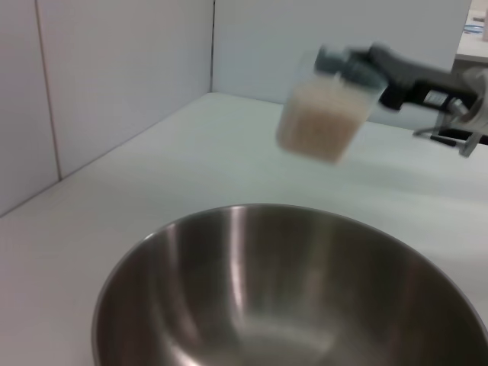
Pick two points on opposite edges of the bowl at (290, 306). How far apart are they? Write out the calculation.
True size ~ 21.9 cm
Edges: (104, 285), (455, 285)
Size in the image = 455 - 104 = 351 px
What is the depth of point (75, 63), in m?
0.522
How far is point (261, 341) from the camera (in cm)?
35.4
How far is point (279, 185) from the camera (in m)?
0.576
